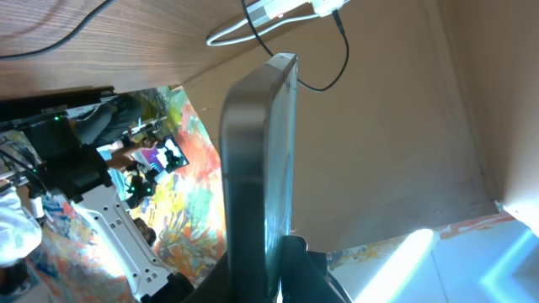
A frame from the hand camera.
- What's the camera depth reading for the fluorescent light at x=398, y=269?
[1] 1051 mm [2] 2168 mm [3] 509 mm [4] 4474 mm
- 2
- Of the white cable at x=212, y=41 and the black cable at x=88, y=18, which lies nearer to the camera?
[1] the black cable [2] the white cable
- 1
